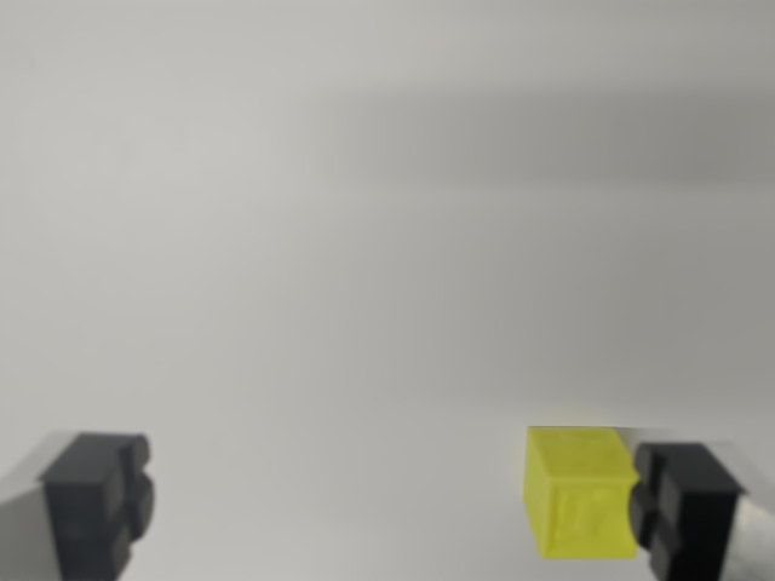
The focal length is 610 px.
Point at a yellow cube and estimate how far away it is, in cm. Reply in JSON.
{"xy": [579, 472], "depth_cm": 34.0}
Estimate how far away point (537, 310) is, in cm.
36.3
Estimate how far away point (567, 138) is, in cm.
33.5
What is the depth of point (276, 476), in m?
0.398
